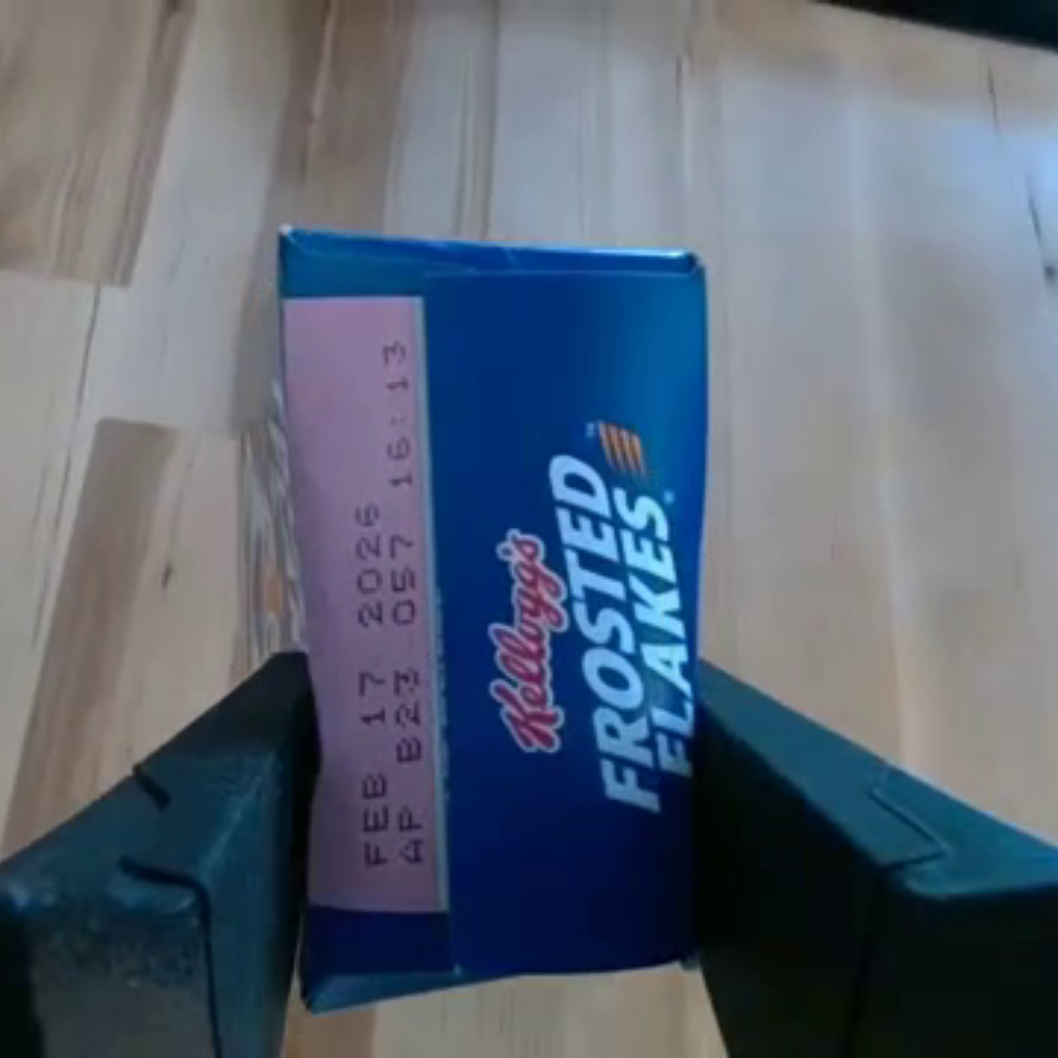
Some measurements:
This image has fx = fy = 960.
Query: Tell me the distance between the camera and the blue cereal box at (504, 589). [meters] Format: JSON
Result: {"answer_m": 0.086}
Query: How long is the blue cereal box at (504, 589), measured along its longest visible side? [meters] Format: JSON
Result: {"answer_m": 0.066}
Query: The blue cereal box at (504, 589) less wide than 0.06 metres? Format: JSON
Result: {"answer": true}
